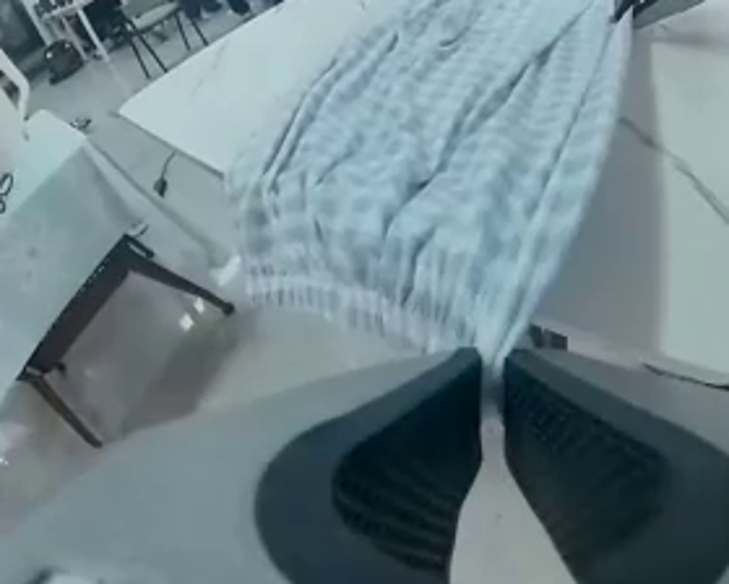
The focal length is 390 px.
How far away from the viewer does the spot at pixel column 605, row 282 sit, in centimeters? 16.7 cm.
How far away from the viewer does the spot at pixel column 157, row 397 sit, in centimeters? 121.2 cm.
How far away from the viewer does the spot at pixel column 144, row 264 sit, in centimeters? 104.4 cm.
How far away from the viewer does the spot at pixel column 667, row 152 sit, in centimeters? 18.2 cm.
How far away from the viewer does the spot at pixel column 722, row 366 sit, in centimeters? 12.8 cm.
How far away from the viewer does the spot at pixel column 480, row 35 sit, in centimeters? 28.8 cm.
